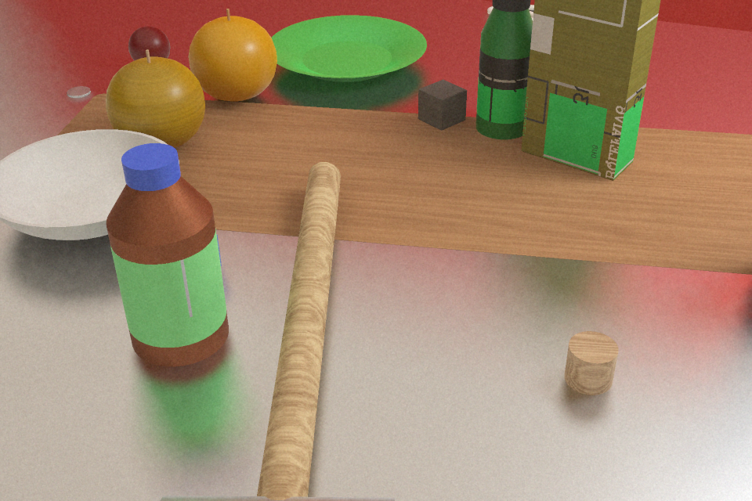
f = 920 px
[request] Can you tell how far the bowl near (66, 183) is from the camera, in inches? Return JSON.
[reply] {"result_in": 27.9}
[request] Is the cylinder near (591, 362) more remote from the camera than the bottle near (504, 70)? Return JSON.
[reply] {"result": false}
[request] how about pixel (81, 197), is it farther than 40 inches from the camera
Return JSON.
[reply] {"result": false}
[request] Depth comparison between pixel (522, 11) and pixel (323, 228): which is farther? Return JSON.
[reply] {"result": "pixel (522, 11)"}
